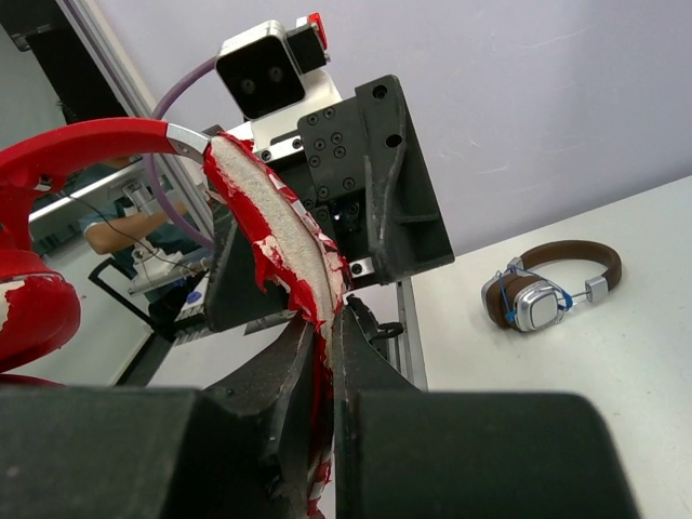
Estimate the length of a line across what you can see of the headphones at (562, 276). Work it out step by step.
Physical size ≈ 22.2 cm
Edge pixels: (488, 315), (613, 250)
Size in the image = sqrt((613 - 488)^2 + (315 - 250)^2) = 141 px
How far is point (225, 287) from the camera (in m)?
0.177
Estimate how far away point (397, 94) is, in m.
0.212
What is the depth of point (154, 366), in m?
2.736
